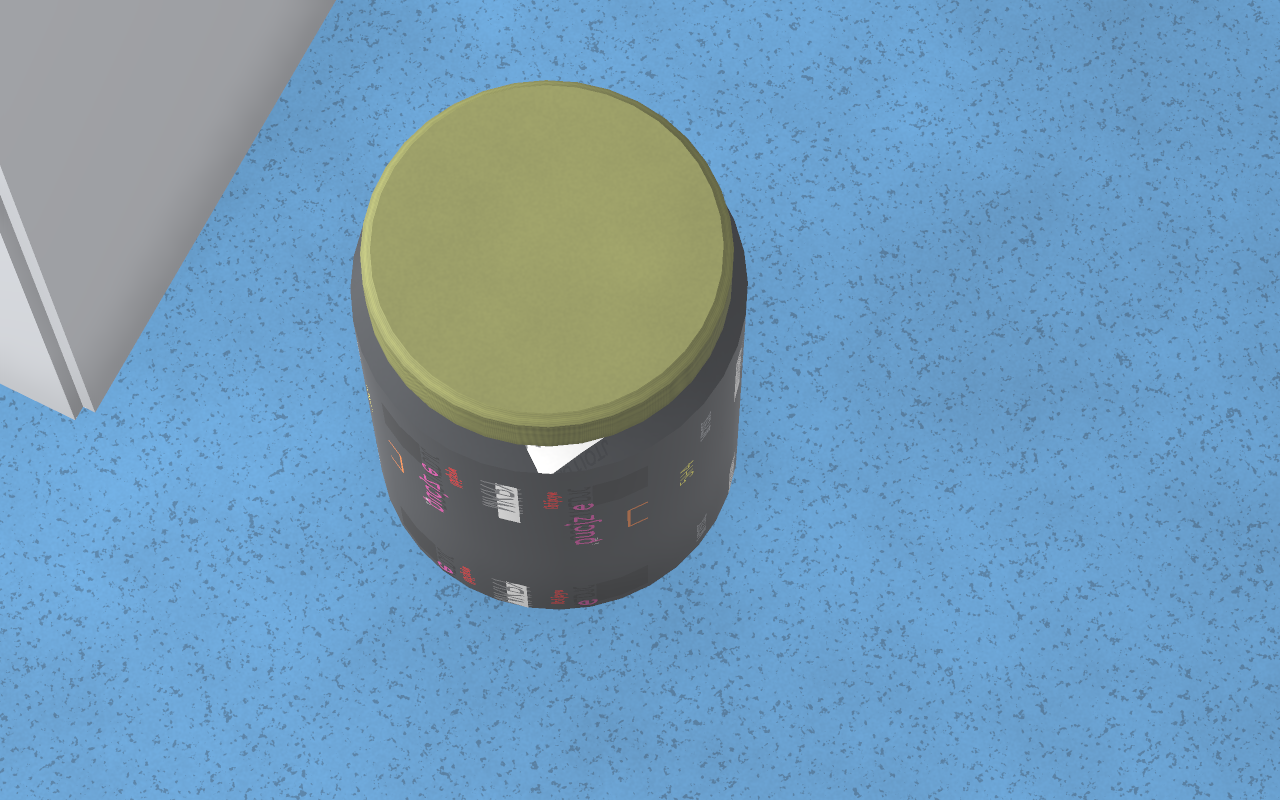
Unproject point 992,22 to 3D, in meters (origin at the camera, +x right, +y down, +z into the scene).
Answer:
(0.080, -0.085, 0.906)

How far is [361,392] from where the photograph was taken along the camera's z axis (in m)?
0.876

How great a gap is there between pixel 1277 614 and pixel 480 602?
6.72 inches

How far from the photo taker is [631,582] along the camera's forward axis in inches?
33.32

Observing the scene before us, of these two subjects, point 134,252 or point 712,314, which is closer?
point 712,314

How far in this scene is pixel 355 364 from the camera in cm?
87.8

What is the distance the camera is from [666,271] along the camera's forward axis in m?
0.761

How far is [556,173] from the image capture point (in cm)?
76.8

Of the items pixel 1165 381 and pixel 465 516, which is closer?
pixel 465 516

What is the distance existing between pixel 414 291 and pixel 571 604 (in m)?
0.114

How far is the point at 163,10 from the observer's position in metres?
0.795

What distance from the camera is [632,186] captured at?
2.516ft

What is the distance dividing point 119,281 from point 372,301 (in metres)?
0.107

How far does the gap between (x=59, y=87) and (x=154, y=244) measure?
0.348ft

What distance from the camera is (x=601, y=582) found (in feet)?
2.753

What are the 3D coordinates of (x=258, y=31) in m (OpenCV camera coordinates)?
(-0.082, -0.079, 0.862)

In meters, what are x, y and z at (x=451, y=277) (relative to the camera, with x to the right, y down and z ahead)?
(-0.036, -0.023, 0.761)

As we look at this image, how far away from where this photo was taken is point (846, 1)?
2.978 feet

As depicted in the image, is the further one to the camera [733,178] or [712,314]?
[733,178]

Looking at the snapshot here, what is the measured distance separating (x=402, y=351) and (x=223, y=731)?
0.131 m

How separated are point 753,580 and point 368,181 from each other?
0.413ft
